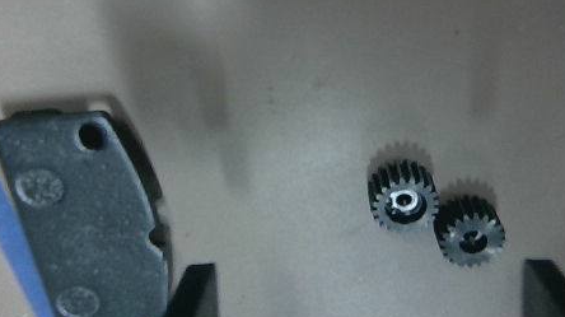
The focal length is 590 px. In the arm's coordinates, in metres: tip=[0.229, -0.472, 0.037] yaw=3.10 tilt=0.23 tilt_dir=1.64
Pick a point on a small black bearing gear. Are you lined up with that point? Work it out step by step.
Small black bearing gear: at (404, 201)
Where the gripper would land: (356, 207)
Gap right in the image ≈ 0.015 m
Gap up in the image ≈ 0.005 m
Image right, in the arm's axes = (cos(yaw), sin(yaw)) = (cos(3.10), sin(3.10)) = (-0.999, 0.042)
Image up, in the arm's axes = (-sin(yaw), cos(yaw)) = (-0.042, -0.999)
Move = gap right × image right + gap up × image up = 0.015 × (-0.999, 0.042) + 0.005 × (-0.042, -0.999) = (-0.015, -0.004) m
New position = tip + move = (0.229, -0.472) + (-0.015, -0.004) = (0.214, -0.476) m
Distance to move = √((-0.015)² + (-0.004)²) = 0.016 m
Lined up (within 0.02 m)? 0.016 < 0.02, so yes
